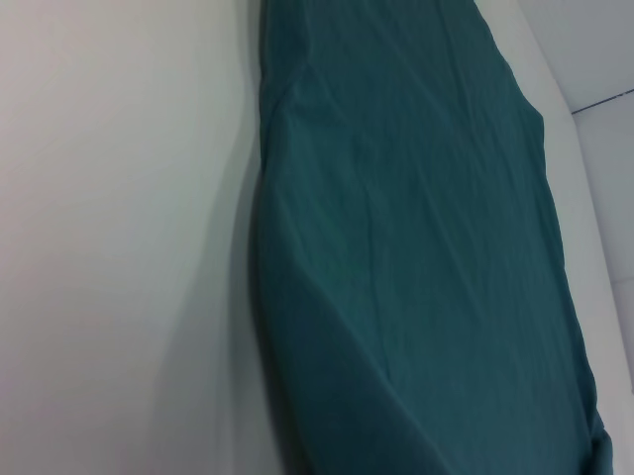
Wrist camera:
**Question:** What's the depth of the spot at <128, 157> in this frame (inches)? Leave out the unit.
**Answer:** 7.3

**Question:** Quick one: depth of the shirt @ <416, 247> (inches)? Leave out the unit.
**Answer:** 14.1

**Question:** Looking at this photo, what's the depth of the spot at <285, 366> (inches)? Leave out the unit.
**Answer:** 8.6

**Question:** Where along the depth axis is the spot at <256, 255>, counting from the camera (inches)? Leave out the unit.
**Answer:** 8.9

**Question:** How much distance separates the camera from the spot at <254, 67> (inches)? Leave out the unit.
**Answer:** 10.4

